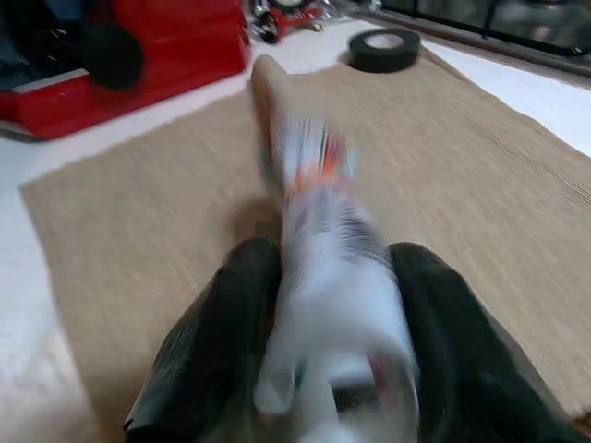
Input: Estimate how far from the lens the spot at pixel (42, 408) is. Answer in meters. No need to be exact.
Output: about 0.17 meters
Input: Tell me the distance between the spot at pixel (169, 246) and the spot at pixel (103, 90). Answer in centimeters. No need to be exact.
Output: about 18 centimeters
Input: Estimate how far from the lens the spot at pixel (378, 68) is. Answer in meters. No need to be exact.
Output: about 0.37 meters
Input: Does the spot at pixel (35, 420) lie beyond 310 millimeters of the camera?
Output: no
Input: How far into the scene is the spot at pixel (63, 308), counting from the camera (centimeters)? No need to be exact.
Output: about 21 centimeters
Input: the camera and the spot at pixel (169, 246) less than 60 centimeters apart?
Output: yes
